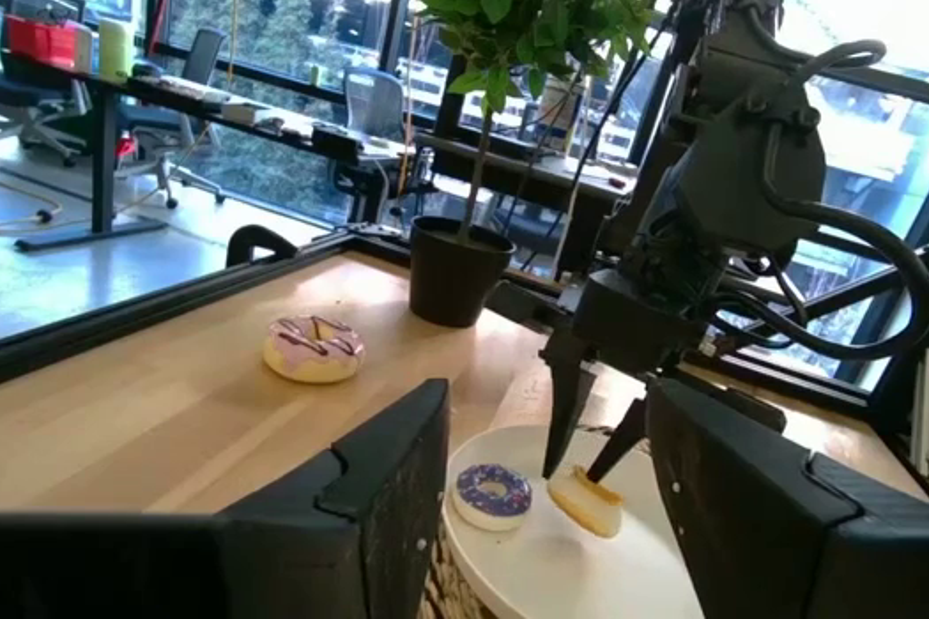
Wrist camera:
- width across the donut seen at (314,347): 7 centimetres.
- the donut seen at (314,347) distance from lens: 43 centimetres.
